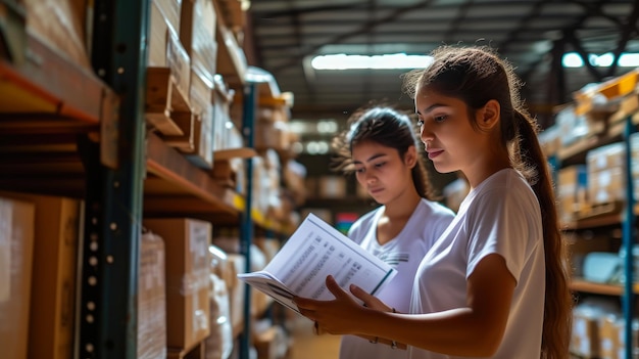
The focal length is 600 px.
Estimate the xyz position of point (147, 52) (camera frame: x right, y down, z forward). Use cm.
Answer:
(-36, -26, 123)

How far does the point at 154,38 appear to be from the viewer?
1337 mm

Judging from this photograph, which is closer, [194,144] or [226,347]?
[194,144]

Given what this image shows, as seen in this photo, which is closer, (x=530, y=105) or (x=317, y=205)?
(x=530, y=105)

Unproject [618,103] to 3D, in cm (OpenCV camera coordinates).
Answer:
(190, -48, 380)

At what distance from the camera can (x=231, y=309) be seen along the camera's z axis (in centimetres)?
294

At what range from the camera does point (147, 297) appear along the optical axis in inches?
60.5

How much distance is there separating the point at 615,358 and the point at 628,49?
288 cm

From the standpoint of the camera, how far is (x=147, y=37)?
124cm

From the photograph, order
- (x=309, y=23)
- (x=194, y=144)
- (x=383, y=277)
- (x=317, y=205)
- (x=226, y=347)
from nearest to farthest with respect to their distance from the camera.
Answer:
(x=383, y=277), (x=194, y=144), (x=226, y=347), (x=309, y=23), (x=317, y=205)

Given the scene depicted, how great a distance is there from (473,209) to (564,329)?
1.36 ft

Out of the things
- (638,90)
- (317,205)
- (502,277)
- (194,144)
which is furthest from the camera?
(317,205)

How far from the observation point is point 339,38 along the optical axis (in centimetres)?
688

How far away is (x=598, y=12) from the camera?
5.93 metres

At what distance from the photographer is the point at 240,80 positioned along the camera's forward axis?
3.26 metres

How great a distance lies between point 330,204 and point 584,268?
5613mm

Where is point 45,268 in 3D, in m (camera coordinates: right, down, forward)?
(-0.54, 0.17, 1.17)

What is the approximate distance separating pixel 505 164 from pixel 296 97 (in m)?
8.27

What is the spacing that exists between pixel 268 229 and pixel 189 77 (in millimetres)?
4160

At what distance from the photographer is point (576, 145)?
15.6 feet

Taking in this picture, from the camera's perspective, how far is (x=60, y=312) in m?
1.17

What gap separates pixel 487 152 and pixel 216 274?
1591 mm

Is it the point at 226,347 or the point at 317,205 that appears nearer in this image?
the point at 226,347
